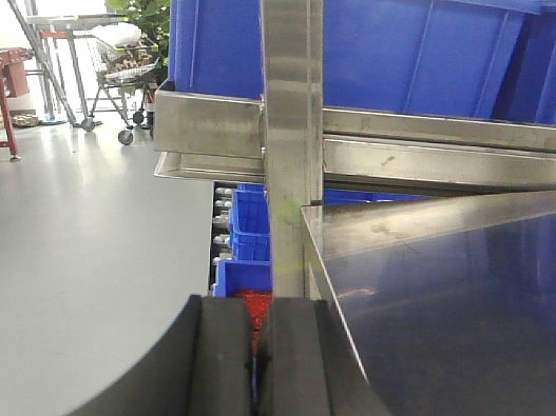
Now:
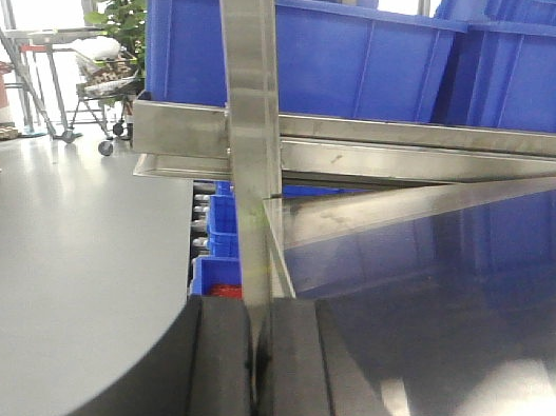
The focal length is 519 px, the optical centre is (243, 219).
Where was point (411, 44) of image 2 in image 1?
[475, 28]
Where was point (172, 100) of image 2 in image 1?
[198, 91]
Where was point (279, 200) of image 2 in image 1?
[319, 208]
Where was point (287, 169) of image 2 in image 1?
[330, 171]
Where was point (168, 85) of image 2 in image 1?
[194, 75]
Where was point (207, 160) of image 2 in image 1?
[237, 160]
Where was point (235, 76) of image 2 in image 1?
[274, 66]
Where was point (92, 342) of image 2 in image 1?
[109, 342]
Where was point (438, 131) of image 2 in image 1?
[506, 129]
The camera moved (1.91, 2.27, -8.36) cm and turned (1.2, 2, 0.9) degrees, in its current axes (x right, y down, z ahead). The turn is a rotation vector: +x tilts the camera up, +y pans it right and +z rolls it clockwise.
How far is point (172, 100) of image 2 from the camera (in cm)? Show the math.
Same point in image 1: (198, 91)
Lens distortion: small
Corrected for the turn = (198, 91) rotated by (-1.2, -2, -0.9) degrees = (178, 103)
Disparity in x = 178 - 172 = 6 px, too small to triangulate
Depth ≈ 73.2 cm
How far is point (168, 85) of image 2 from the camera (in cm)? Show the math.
Same point in image 1: (194, 75)
Lens distortion: small
Corrected for the turn = (194, 75) rotated by (-1.2, -2, -0.9) degrees = (174, 87)
Disparity in x = 174 - 168 = 6 px, too small to triangulate
Depth ≈ 72.4 cm
